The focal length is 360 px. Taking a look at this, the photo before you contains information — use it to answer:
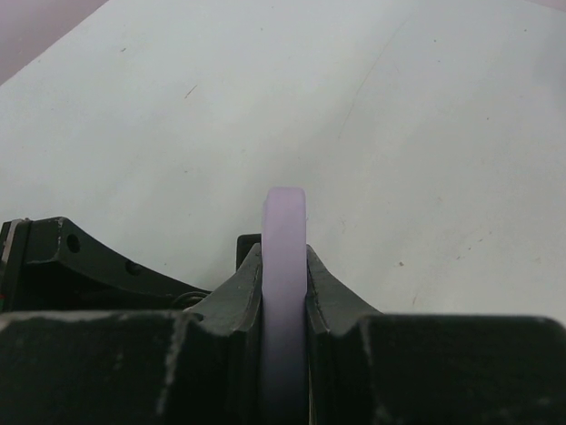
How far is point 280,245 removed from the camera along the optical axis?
9.7cm

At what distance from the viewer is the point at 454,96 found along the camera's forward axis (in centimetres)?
43.4

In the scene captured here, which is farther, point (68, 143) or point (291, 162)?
point (68, 143)

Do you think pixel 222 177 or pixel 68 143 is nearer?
pixel 222 177

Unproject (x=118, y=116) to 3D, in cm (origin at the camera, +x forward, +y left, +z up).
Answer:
(46.0, 21.3, 12.5)

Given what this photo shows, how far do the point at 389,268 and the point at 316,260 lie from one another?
0.807 feet

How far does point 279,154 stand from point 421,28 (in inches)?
11.16

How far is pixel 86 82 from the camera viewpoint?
0.491 meters

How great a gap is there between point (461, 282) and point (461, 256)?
0.027m

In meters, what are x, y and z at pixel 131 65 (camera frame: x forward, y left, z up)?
(0.499, 0.214, 0.206)

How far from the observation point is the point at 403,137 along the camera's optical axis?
414mm

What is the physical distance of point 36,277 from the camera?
137 mm

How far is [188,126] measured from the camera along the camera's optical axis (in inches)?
17.51

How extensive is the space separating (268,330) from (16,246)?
0.342 feet

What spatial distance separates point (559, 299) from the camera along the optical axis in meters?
0.322

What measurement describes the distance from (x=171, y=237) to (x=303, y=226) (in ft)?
1.007

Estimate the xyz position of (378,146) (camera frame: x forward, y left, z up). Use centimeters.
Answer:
(41.1, -11.1, 7.6)

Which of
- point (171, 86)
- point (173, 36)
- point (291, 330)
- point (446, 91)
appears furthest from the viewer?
point (173, 36)

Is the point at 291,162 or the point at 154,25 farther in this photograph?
the point at 154,25

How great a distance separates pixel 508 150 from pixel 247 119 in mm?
306

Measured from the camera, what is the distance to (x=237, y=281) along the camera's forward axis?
10.3 centimetres

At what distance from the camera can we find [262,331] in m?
0.089

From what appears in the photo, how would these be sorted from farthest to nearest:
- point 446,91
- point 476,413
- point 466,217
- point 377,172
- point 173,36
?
1. point 173,36
2. point 446,91
3. point 377,172
4. point 466,217
5. point 476,413
